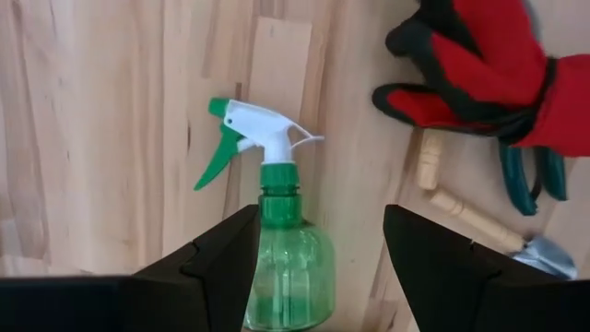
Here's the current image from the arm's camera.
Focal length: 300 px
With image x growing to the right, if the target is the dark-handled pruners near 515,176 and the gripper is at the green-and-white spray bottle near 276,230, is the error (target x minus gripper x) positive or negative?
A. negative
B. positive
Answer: B. positive
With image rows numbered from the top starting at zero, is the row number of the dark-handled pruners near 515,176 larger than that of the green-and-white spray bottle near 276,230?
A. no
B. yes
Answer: A. no
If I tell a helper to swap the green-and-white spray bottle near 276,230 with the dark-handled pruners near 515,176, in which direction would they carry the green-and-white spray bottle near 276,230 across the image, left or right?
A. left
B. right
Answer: B. right
